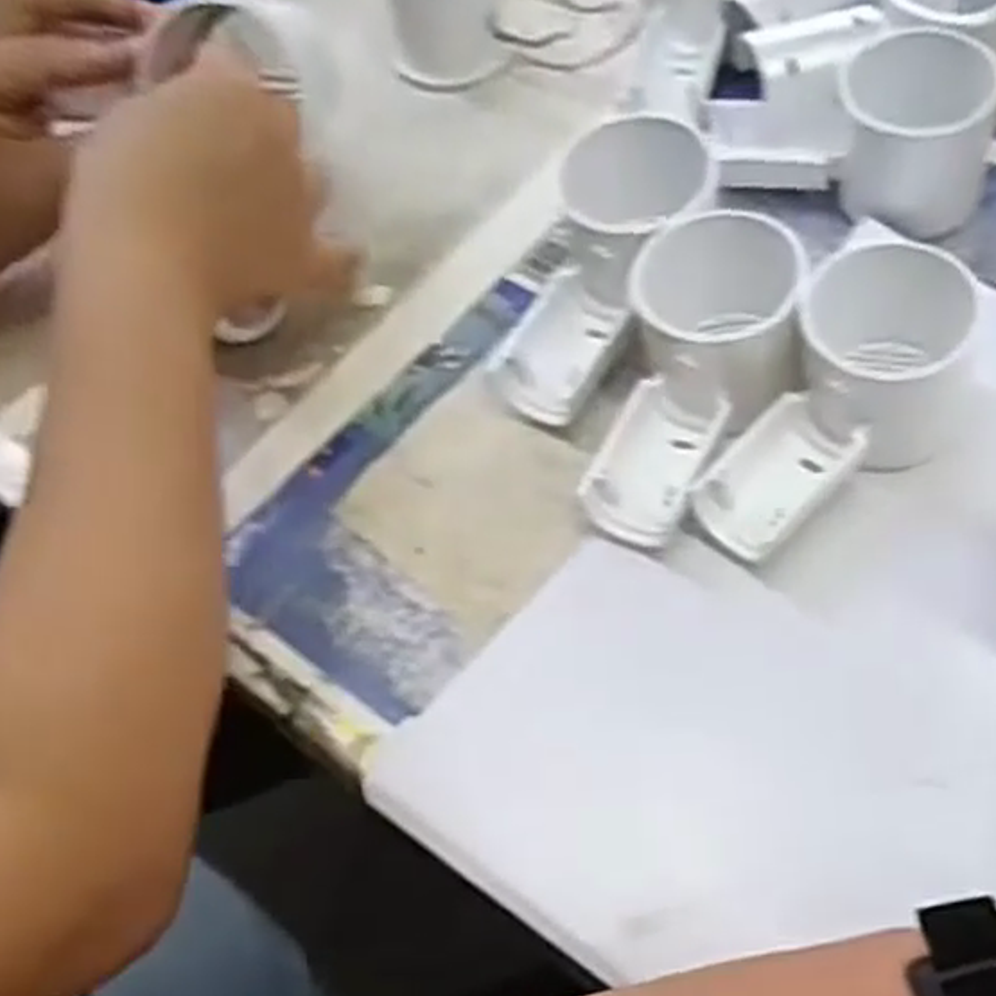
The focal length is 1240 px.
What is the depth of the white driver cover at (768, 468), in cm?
42.4
